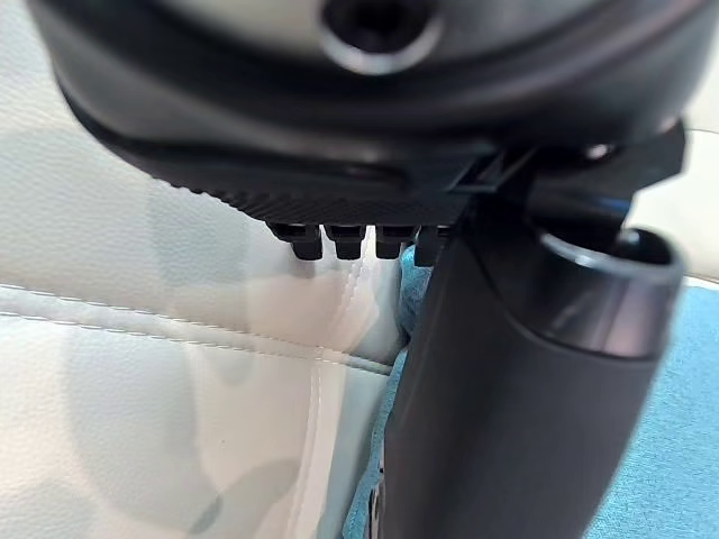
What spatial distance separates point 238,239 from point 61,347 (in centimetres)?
6.3

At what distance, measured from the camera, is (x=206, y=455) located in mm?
126

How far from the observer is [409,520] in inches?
2.63

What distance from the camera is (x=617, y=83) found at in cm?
4.1

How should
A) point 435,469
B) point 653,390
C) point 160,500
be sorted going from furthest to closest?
1. point 653,390
2. point 160,500
3. point 435,469

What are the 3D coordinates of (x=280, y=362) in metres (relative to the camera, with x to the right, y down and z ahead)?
(-0.043, 0.035, 0.155)

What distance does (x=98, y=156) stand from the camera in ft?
0.309

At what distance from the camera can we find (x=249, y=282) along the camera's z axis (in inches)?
5.45

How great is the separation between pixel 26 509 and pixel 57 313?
0.053m

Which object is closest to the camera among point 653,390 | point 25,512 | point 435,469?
point 435,469

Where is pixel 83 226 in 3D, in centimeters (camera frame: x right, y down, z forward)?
(-8.2, -1.7, 9.4)

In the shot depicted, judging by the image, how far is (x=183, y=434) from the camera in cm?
12.0

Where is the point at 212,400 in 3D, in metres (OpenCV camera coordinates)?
(-0.062, 0.043, 0.128)

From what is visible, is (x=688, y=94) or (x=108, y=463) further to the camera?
(x=108, y=463)

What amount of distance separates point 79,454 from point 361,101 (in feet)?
0.402

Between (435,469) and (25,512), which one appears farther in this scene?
(25,512)

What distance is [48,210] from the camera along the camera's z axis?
0.088 m

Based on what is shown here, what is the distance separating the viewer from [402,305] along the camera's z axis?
0.228 m

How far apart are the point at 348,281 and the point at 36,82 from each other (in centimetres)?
13.7

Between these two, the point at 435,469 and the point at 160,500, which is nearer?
the point at 435,469

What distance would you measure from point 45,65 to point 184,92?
79mm

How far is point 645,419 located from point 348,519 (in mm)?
188

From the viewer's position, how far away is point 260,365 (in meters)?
0.145
